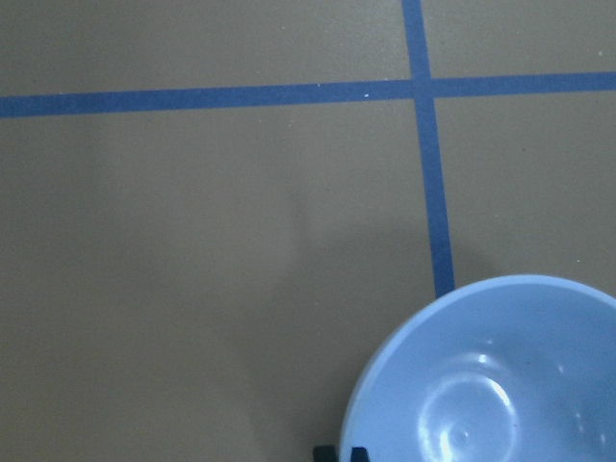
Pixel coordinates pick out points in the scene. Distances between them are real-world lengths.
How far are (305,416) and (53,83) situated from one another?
0.19 m

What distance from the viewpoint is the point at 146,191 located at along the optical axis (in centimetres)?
20.4

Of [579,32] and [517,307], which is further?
[579,32]

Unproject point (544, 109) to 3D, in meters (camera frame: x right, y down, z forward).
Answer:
(0.120, -0.063, 0.226)

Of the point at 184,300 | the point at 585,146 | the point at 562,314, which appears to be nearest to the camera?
the point at 562,314

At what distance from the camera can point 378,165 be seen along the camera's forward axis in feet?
0.70

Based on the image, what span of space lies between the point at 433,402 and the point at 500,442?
0.116 ft

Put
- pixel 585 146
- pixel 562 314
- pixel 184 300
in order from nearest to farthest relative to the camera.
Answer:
pixel 562 314, pixel 184 300, pixel 585 146

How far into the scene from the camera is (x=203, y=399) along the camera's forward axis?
0.20 meters

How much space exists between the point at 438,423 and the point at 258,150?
0.15m

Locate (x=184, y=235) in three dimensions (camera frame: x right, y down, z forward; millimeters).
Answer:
(-56, 1, 204)

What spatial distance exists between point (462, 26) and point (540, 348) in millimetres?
160

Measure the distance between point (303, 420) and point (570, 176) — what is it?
0.18 meters

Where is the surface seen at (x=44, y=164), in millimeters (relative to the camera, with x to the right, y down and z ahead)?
(-119, -31, 202)

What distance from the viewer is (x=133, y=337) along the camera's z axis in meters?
0.20

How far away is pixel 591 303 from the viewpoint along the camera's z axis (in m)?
0.17

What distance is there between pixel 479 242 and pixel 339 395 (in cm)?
9.8

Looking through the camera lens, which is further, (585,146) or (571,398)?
(585,146)

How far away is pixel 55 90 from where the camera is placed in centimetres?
20.6

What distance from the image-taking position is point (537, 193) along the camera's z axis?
221mm

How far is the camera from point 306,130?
8.42 inches

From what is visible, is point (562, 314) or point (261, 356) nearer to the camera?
point (562, 314)

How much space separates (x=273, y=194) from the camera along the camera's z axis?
0.686ft
